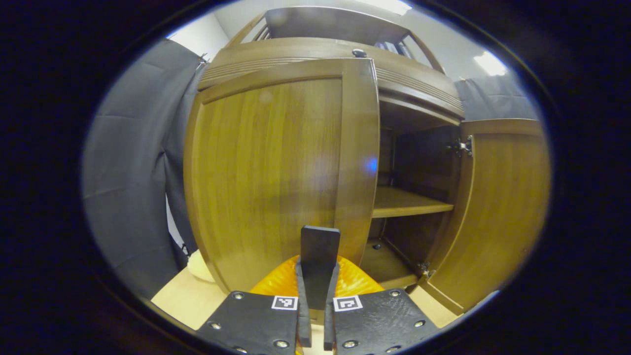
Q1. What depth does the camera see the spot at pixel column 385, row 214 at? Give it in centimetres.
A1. 25.0

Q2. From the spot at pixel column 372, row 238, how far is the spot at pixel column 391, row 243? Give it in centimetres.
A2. 10.9

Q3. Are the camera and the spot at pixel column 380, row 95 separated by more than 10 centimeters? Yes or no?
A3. yes

